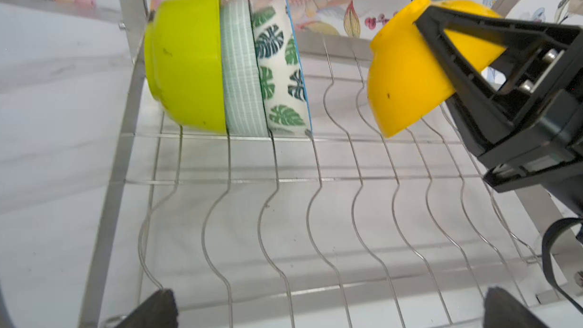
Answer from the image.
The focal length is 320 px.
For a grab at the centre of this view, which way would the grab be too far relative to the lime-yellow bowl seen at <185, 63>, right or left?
Right.
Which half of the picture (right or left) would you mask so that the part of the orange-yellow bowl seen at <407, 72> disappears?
Right.
